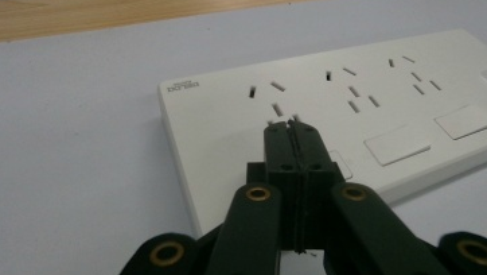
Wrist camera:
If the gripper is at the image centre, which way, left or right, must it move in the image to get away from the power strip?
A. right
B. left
B
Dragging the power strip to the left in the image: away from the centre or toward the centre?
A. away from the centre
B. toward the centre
B
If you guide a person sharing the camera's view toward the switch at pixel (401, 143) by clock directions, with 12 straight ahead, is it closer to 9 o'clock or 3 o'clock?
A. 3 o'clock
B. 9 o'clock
A
